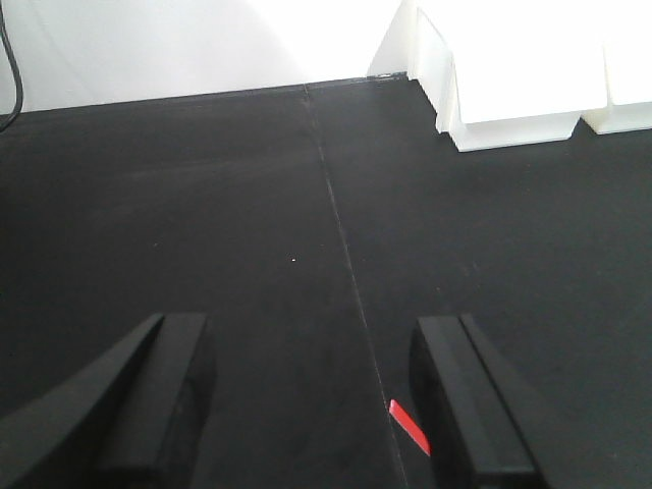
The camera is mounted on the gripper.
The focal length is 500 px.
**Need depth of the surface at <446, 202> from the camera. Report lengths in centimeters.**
51.3 cm.

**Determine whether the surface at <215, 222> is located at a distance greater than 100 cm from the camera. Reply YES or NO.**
NO.

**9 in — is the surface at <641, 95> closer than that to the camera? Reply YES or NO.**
NO.

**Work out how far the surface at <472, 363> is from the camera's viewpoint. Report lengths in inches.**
3.7 in.

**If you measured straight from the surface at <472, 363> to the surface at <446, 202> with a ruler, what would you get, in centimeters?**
43.5 cm.

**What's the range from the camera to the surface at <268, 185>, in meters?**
0.550 m.

